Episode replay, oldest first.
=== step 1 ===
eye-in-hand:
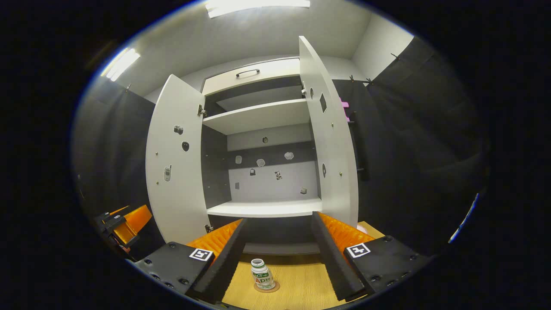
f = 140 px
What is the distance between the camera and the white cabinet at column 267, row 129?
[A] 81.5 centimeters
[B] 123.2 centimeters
A
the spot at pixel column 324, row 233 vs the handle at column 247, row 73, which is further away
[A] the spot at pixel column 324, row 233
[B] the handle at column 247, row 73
B
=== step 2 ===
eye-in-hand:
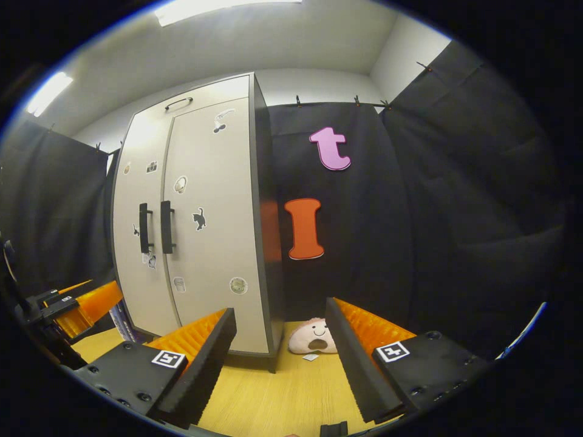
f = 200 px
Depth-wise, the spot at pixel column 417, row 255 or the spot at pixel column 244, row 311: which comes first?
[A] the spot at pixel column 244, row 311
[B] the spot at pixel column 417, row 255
A
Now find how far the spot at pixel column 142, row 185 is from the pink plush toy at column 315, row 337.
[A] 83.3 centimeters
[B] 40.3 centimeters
A
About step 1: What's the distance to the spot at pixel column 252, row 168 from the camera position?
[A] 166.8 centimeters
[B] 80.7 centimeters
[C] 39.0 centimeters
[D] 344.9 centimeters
B
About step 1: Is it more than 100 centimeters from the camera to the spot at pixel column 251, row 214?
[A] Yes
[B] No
B
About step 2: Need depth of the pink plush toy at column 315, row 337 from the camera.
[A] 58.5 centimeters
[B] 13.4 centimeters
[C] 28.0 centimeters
A
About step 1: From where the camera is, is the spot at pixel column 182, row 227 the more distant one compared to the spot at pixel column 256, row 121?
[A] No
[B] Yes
A
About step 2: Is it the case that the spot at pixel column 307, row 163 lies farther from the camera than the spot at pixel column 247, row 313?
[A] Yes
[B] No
A
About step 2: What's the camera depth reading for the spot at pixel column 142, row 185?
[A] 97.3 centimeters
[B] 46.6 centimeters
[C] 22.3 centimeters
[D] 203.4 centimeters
B
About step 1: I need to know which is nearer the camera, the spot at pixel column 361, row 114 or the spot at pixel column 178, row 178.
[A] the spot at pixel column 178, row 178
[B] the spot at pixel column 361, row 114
A
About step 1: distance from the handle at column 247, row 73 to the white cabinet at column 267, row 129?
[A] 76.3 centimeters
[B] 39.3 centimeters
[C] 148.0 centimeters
B
